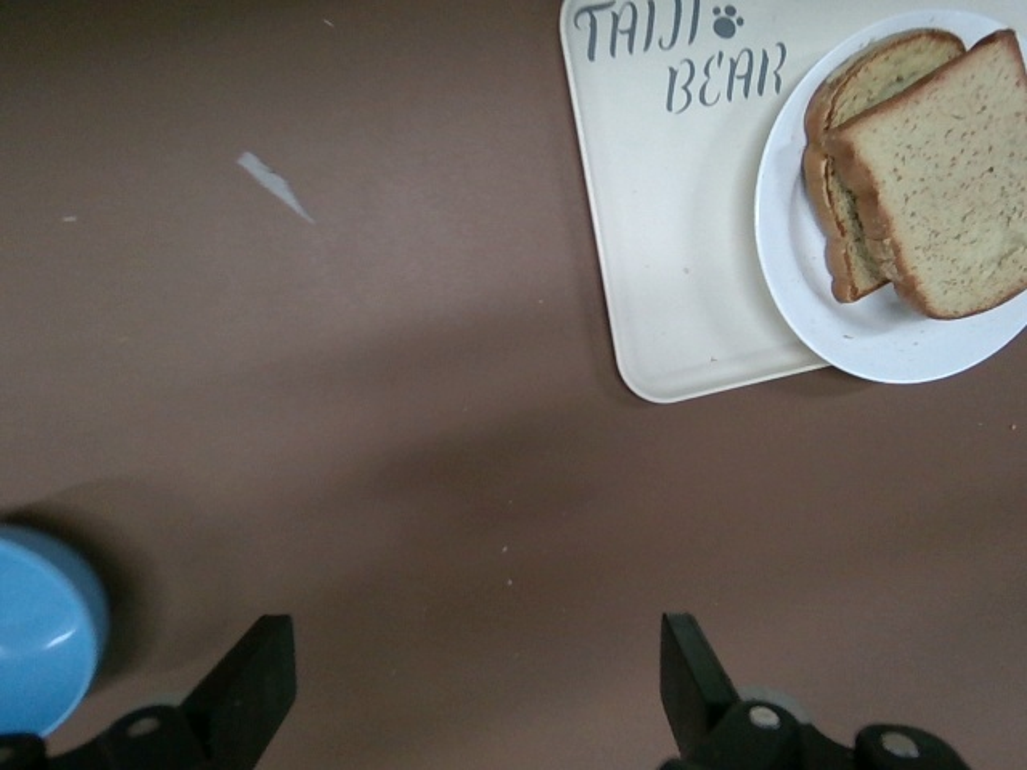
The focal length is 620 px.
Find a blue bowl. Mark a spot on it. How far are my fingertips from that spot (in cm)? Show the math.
Where the fingertips would meet: pixel (479, 627), depth ≈ 16.4 cm
Blue bowl: pixel (55, 618), depth ≈ 37.4 cm
Ahead = object depth - fingertip depth = 37.4 - 16.4 = 21.0 cm
Right of the fingertips ≈ -27.1 cm
Down from the fingertips ≈ 7.5 cm
Total distance = √(ahead² + right² + down²) = √(21.0² + (-27.1)² + 7.5²) = 35.1 cm
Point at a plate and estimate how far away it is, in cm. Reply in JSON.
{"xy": [875, 337], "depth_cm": 41.1}
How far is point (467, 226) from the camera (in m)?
0.380
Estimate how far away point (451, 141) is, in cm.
37.1
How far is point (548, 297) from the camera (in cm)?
39.4
